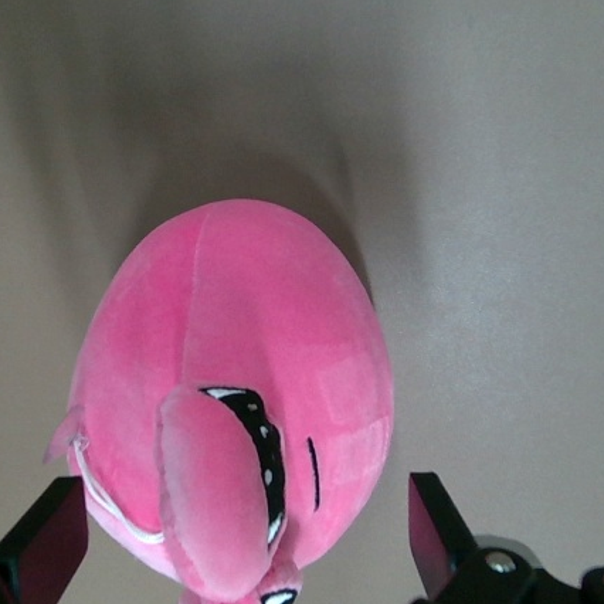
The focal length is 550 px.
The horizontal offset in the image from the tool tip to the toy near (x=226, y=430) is 0.6 centimetres to the left.
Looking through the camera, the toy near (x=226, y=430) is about 15.6 centimetres away.
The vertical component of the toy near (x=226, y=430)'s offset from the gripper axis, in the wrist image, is 1.9 centimetres up.
